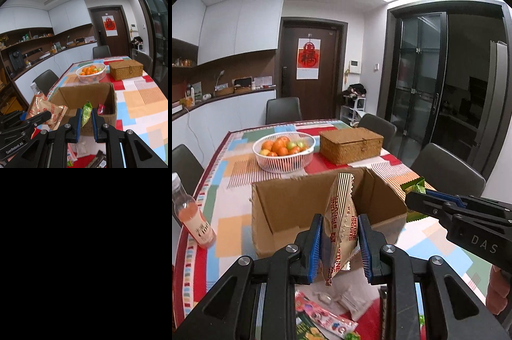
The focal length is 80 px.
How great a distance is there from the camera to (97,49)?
5.341 feet

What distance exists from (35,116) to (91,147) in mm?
241

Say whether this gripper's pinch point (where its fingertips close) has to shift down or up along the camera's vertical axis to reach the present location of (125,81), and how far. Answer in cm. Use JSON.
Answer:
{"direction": "up", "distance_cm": 6.9}

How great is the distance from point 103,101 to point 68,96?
6.38 inches

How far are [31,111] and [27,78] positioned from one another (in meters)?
1.077

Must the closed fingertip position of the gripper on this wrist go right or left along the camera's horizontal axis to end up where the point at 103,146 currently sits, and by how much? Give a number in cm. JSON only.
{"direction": "right", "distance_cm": 6.5}

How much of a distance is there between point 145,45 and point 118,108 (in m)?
1.998

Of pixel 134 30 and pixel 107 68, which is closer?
pixel 107 68

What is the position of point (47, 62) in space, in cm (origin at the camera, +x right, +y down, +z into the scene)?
(-69.4, -42.4, 137.9)

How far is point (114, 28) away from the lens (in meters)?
1.796

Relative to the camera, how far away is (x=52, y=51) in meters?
1.731

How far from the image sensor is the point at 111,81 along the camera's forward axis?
0.559m

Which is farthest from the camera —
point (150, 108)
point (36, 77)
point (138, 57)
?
point (36, 77)

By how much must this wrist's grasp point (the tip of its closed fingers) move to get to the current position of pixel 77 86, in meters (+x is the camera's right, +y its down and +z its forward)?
(-0.031, -0.033, 0.197)

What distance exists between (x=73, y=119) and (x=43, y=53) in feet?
6.789

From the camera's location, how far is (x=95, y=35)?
1881 mm

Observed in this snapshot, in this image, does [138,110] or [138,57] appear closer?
[138,110]

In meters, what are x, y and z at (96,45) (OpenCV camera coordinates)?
(0.296, -0.962, 1.787)

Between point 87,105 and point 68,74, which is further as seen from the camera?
point 68,74

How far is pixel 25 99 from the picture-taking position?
2.821ft

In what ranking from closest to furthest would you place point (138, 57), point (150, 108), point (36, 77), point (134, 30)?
point (150, 108)
point (138, 57)
point (36, 77)
point (134, 30)

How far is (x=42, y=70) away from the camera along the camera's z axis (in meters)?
1.224

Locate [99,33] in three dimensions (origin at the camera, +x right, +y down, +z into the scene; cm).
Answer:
(42.4, -148.2, 197.1)

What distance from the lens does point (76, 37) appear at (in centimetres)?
199.7

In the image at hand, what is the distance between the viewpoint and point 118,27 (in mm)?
1728

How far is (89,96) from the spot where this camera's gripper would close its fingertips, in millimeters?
209

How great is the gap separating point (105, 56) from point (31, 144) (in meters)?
1.753
